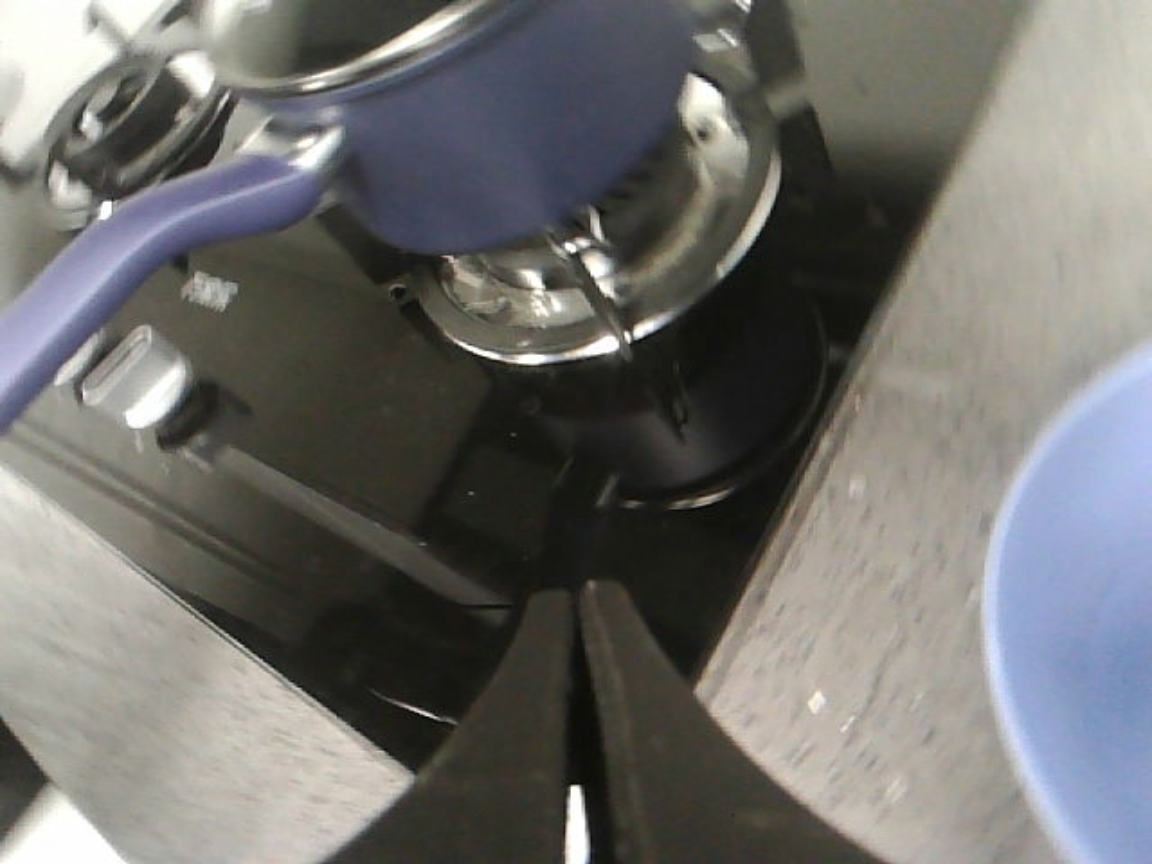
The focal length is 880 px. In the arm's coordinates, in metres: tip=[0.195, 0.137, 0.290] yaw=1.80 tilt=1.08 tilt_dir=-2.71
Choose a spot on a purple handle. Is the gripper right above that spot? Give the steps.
Purple handle: at (245, 197)
Spot straight below the gripper: below the picture
Gap right in the picture ≈ -0.106 m
Gap up in the picture ≈ 0.165 m
Picture right, in the arm's axes = (cos(yaw), sin(yaw)) = (cos(1.80), sin(1.80)) = (-0.227, 0.974)
Picture up, in the arm's axes = (-sin(yaw), cos(yaw)) = (-0.974, -0.227)
Move = gap right × picture right + gap up × picture up = -0.106 × (-0.227, 0.974) + 0.165 × (-0.974, -0.227) = (-0.137, -0.141) m
Target = tip + move = (0.195, 0.137) + (-0.137, -0.141) = (0.058, -0.004) m
Length of the move = √((-0.137)² + (-0.141)²) = 0.197 m
Lined up (within 0.02 m)? 0.197 ≥ 0.02, so no
